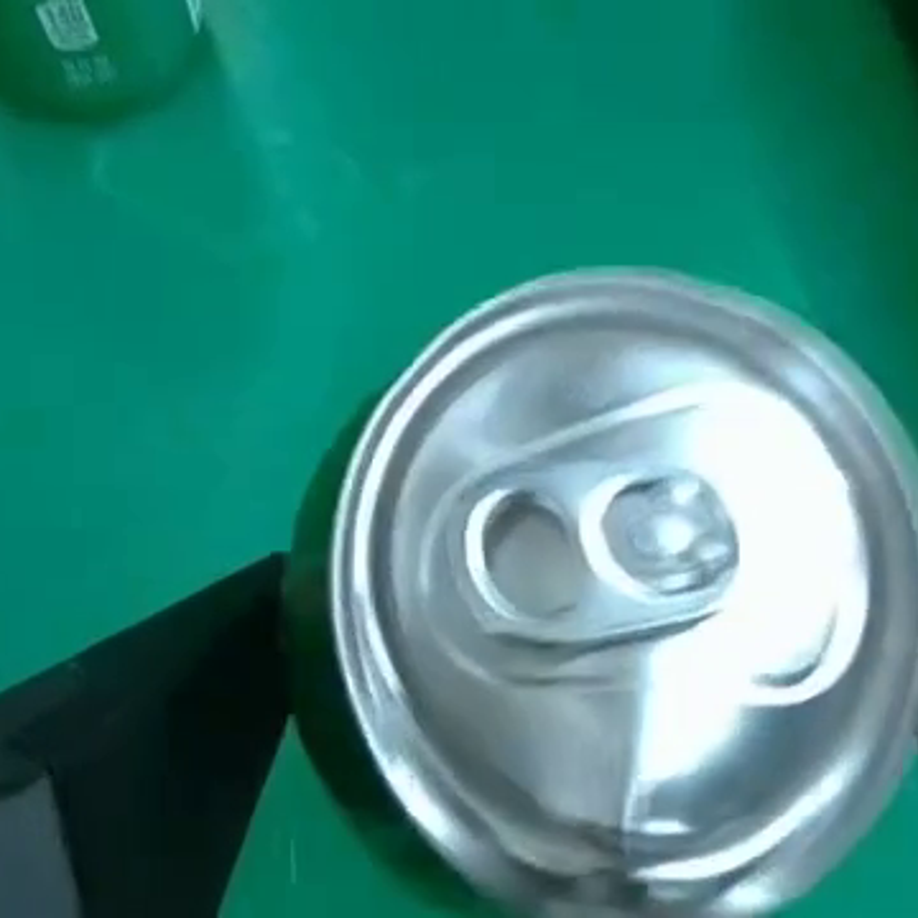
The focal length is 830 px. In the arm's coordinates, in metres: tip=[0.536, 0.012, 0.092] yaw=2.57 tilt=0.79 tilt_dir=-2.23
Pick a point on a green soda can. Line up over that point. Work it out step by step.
Green soda can: pixel (628, 600)
Spot straight below the gripper: (608, 591)
Gap right in the picture ~ -0.005 m (measured parallel to the ground, though from here the point appears right of the landing spot)
Gap up in the picture ~ -0.011 m
Picture right, in the arm's axes = (cos(yaw), sin(yaw)) = (cos(2.57), sin(2.57)) = (-0.841, 0.541)
Picture up, in the arm's axes = (-sin(yaw), cos(yaw)) = (-0.541, -0.841)
Move = gap right * picture right + gap up * picture up = -0.005 * (-0.841, 0.541) + (-0.011) * (-0.541, -0.841) = (0.010, 0.007) m
Goal = tip + move = (0.536, 0.012) + (0.010, 0.007) = (0.546, 0.019) m
Length of the move = sqrt(0.010**2 + 0.007**2) = 0.012 m
Lined up already (within 0.02 m)? 0.012 < 0.02, so yes
